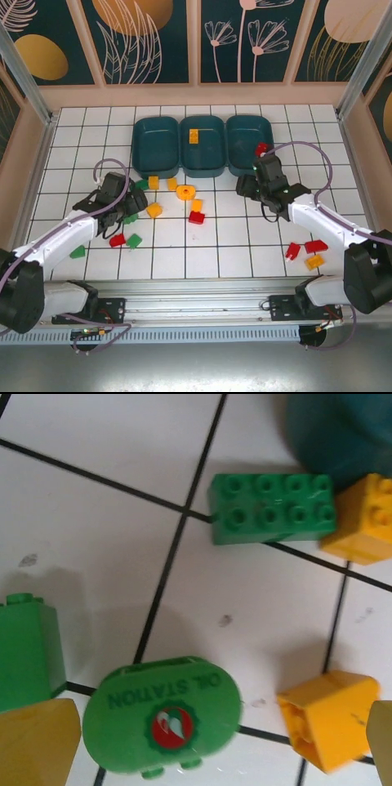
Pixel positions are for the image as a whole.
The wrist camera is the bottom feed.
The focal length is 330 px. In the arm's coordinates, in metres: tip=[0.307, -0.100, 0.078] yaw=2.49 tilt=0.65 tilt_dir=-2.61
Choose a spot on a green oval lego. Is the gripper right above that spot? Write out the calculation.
Green oval lego: pixel (172, 714)
Going straight down, the gripper lands at: (195, 694)
Gap right in the picture ~ -0.010 m
Gap up in the picture ~ -0.007 m
Picture right, in the arm's axes = (cos(yaw), sin(yaw)) = (cos(2.49), sin(2.49)) = (-0.795, 0.606)
Picture up, in the arm's axes = (-sin(yaw), cos(yaw)) = (-0.606, -0.795)
Move = gap right * picture right + gap up * picture up = -0.010 * (-0.795, 0.606) + (-0.007) * (-0.606, -0.795) = (0.012, 0.000) m
New position = tip + move = (0.307, -0.100) + (0.012, 0.000) = (0.319, -0.100) m
Length of the move = sqrt(0.012**2 + 0.000**2) = 0.012 m
Lined up (within 0.02 m)? 0.012 < 0.02, so yes
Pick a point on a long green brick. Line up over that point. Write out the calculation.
Long green brick: pixel (272, 507)
Going straight down, the gripper lands at: (195, 694)
Gap right in the picture ~ 0.039 m
Gap up in the picture ~ 0.086 m
Picture right, in the arm's axes = (cos(yaw), sin(yaw)) = (cos(2.49), sin(2.49)) = (-0.795, 0.606)
Picture up, in the arm's axes = (-sin(yaw), cos(yaw)) = (-0.606, -0.795)
Move = gap right * picture right + gap up * picture up = 0.039 * (-0.795, 0.606) + 0.086 * (-0.606, -0.795) = (-0.083, -0.045) m
New position = tip + move = (0.307, -0.100) + (-0.083, -0.045) = (0.224, -0.145) m
Length of the move = sqrt((-0.083)**2 + (-0.045)**2) = 0.094 m
Lined up before the move (within 0.02 m)? 0.094 >= 0.02, so no
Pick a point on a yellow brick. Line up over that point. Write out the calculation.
Yellow brick: pixel (375, 518)
Going straight down, the gripper lands at: (195, 694)
Gap right in the picture ~ 0.083 m
Gap up in the picture ~ 0.077 m
Picture right, in the arm's axes = (cos(yaw), sin(yaw)) = (cos(2.49), sin(2.49)) = (-0.795, 0.606)
Picture up, in the arm's axes = (-sin(yaw), cos(yaw)) = (-0.606, -0.795)
Move = gap right * picture right + gap up * picture up = 0.083 * (-0.795, 0.606) + 0.077 * (-0.606, -0.795) = (-0.113, -0.011) m
New position = tip + move = (0.307, -0.100) + (-0.113, -0.011) = (0.194, -0.111) m
Length of the move = sqrt((-0.113)**2 + (-0.011)**2) = 0.114 m
Lined up before the move (within 0.02 m)? 0.114 >= 0.02, so no
